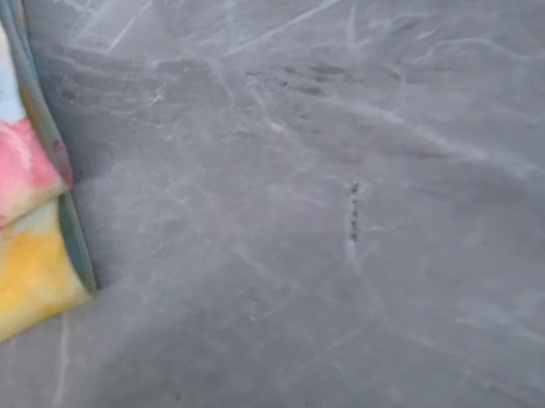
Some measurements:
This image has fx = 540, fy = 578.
[request] Estimate the distance between the camera and the spot at (180, 364). Measure in inches.
[reply] 4.7
[request] Check: the spot at (447, 46) nearer than 10 inches to camera? Yes or no?
[reply] yes
[request] depth from camera for the spot at (449, 82)
Measure in inches.
[reply] 5.5
[request] quick q: the spot at (26, 225) under 2 inches from the cam? Yes or no?
[reply] no
[request] Quick check: how far is the spot at (180, 364) from the spot at (34, 212) (inches)?
[reply] 1.8
[request] What's the z-distance of the spot at (34, 212) from the camera (inches)?
[reply] 4.6
[request] Give the depth of the spot at (223, 327) relative to the camera. Measure in inches.
[reply] 4.8
[request] What depth would a depth sensor at the camera report for the spot at (507, 135) (inches)?
[reply] 5.3
